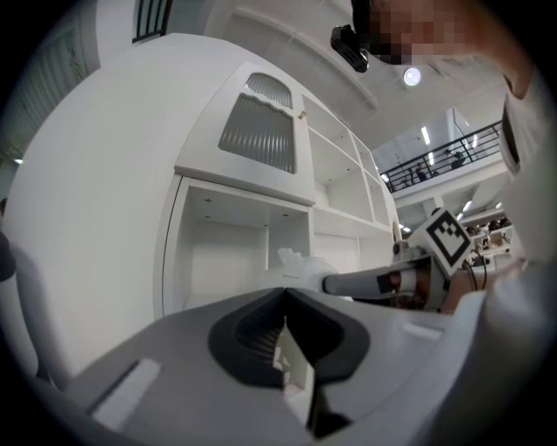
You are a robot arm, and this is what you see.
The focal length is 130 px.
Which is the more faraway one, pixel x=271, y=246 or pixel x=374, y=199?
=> pixel x=374, y=199
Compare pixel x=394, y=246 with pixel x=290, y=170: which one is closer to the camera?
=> pixel x=394, y=246
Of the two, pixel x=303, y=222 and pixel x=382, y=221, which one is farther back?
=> pixel x=382, y=221
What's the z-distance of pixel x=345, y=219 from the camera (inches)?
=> 16.5 inches
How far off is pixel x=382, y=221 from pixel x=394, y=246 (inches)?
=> 28.4 inches
